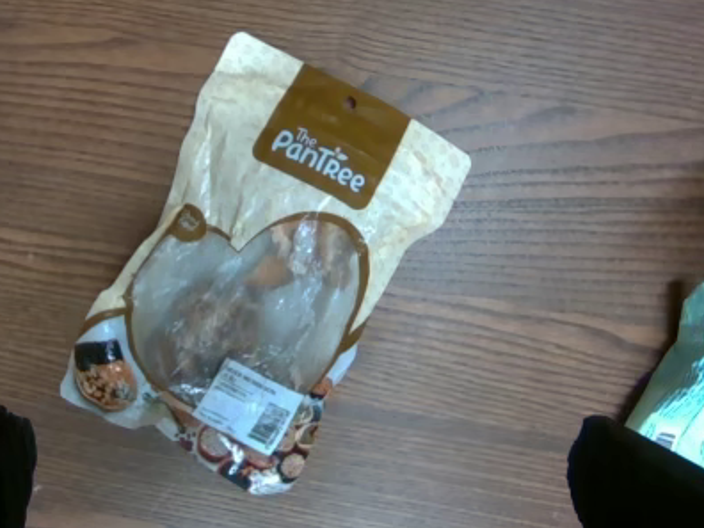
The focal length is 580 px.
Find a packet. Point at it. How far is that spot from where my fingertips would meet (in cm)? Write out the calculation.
Where the fingertips would meet: at (290, 440), depth ≈ 9.5 cm
Packet: at (319, 180), depth ≈ 30.7 cm
Forward = object depth − fingertip depth = 30.7 − 9.5 = 21.2 cm
Right of the fingertips ≈ 1.3 cm
Down from the fingertips ≈ -6.3 cm
Straight-line distance = √(forward² + right² + down²) = √(21.2² + 1.3² + (-6.3)²) = 22.2 cm
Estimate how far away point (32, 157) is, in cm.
34.3
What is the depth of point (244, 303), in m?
0.313
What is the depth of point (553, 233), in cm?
33.5
